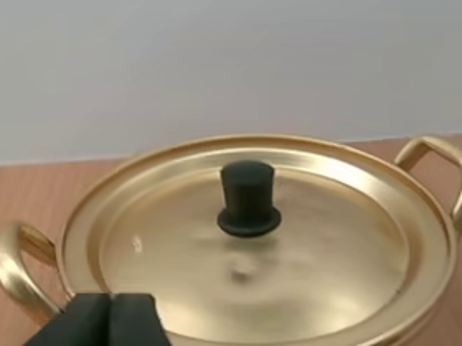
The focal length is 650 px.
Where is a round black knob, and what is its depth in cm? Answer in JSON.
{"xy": [249, 215], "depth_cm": 27.0}
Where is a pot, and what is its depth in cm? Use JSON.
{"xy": [294, 259], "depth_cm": 25.6}
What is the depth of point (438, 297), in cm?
23.3
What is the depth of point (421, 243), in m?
0.27
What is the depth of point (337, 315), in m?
0.23
